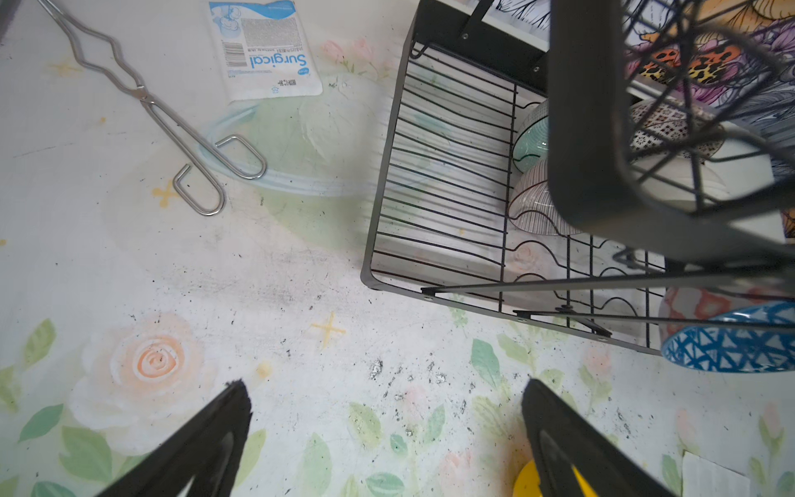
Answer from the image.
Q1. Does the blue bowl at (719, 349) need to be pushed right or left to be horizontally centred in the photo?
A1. Left

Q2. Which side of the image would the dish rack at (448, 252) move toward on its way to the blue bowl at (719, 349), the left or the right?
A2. Right

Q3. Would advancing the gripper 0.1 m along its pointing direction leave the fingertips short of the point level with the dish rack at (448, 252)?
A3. Yes

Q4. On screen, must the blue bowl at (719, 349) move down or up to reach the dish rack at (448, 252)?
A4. Up

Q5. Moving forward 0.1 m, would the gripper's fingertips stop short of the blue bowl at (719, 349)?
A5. No

